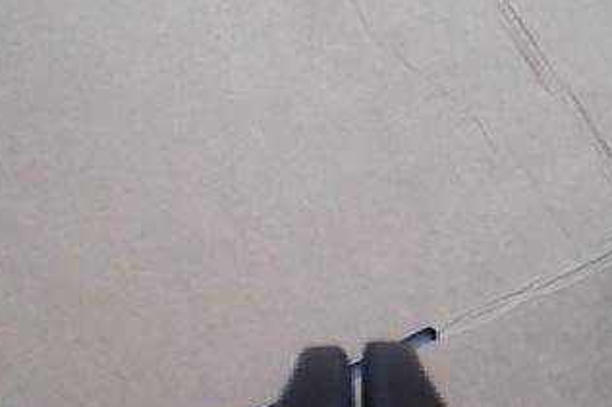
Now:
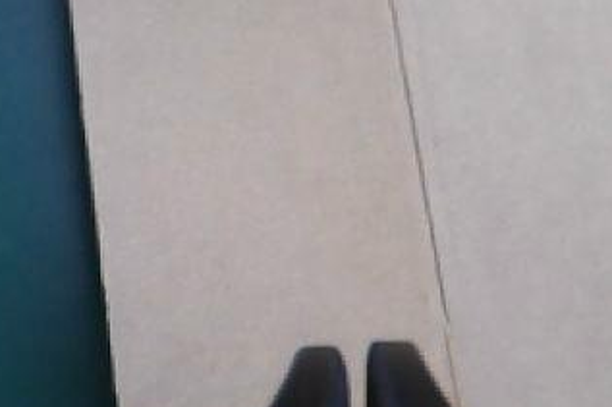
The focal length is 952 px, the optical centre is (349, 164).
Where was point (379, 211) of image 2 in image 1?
out of view
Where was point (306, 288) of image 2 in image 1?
out of view
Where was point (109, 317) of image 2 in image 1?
out of view
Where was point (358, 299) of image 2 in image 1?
out of view
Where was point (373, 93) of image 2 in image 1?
out of view
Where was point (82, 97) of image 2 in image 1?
out of view
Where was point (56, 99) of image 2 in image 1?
out of view
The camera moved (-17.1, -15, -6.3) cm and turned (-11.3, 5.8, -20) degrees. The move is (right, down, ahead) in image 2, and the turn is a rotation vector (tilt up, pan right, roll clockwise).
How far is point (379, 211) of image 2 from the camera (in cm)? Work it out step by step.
In image 1: out of view, so can't triangulate
Depth by eye ≈ 28.5 cm
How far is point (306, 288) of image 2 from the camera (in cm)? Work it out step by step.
In image 1: out of view, so can't triangulate
Depth by eye ≈ 27.5 cm
